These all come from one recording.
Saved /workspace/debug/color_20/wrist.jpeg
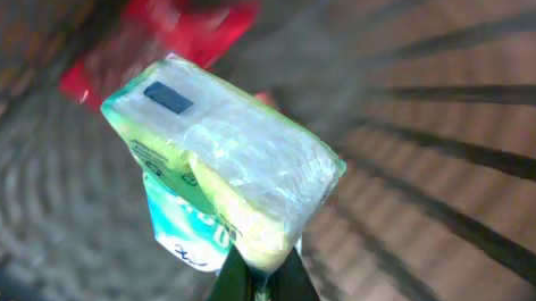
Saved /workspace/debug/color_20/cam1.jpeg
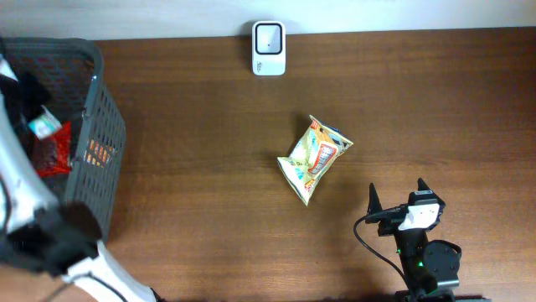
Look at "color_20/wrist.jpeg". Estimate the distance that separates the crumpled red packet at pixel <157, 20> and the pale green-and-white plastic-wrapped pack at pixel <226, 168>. 21.3 centimetres
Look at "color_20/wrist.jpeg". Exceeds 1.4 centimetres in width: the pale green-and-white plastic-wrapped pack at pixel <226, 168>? yes
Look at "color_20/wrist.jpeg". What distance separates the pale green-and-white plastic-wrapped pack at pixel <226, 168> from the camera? 7.9 centimetres
